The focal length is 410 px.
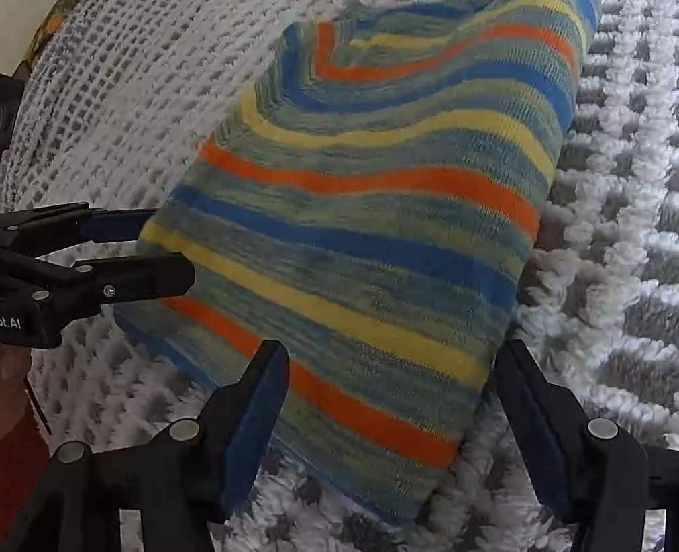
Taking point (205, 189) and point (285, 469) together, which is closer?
point (285, 469)

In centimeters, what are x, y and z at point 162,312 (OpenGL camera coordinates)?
(-8.8, -1.9, -19.1)

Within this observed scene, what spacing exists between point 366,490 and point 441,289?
6.5 centimetres

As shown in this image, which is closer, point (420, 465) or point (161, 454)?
point (161, 454)

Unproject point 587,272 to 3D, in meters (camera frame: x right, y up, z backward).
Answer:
(0.084, 0.000, -0.123)

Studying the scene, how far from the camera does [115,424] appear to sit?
198 mm

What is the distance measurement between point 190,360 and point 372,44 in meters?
0.198

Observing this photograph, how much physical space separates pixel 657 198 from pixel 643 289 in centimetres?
4.0

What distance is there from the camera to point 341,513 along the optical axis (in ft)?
0.418

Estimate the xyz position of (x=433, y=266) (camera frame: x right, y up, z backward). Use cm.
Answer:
(2.8, 0.3, -12.3)

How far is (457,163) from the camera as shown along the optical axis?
127mm

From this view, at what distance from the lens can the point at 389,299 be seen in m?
0.129

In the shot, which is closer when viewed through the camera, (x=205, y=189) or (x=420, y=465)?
(x=420, y=465)

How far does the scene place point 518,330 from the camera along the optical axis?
12.7 cm

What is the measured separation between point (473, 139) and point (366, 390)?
0.290ft

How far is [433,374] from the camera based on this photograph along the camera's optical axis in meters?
0.114

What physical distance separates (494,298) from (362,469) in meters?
0.064

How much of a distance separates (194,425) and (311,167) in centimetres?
13.4

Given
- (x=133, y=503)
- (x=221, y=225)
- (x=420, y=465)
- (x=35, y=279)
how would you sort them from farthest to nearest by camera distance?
1. (x=221, y=225)
2. (x=35, y=279)
3. (x=420, y=465)
4. (x=133, y=503)

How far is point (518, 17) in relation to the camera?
5.51 inches

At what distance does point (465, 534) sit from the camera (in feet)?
0.346

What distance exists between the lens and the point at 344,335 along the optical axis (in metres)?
0.134

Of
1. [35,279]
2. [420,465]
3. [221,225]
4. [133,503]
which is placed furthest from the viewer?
[221,225]
